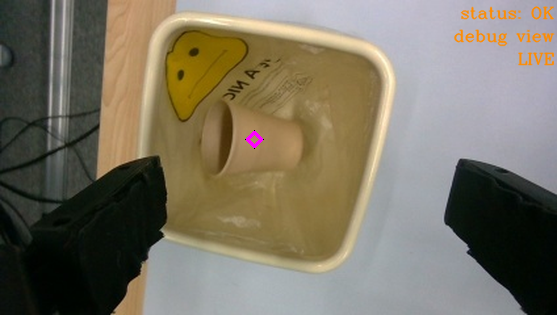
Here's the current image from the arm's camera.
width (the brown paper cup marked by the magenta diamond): 0.05 meters
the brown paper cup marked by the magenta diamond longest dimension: 0.10 meters
